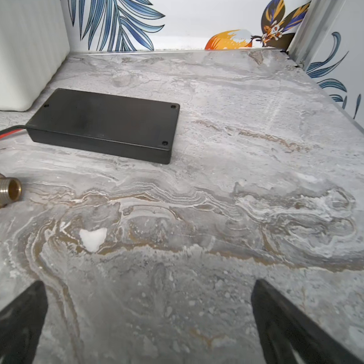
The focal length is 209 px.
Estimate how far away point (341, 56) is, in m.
0.321
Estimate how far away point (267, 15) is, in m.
0.380
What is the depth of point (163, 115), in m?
0.216
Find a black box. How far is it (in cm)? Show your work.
Position in the image: (108, 123)
Opposite edges: (37, 110), (174, 134)
Span in pixels = sqrt((174 - 37)^2 + (134 - 110)^2) = 139 px
True span ≈ 14.2 cm
Distance = focal length * true span / span in pixels = 209 * 14.2 / 139 = 21.4 cm
